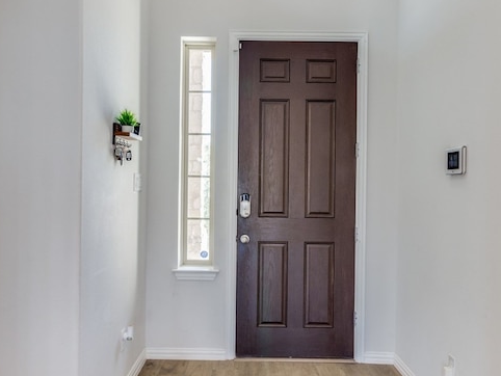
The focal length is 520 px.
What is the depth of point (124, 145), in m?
2.653
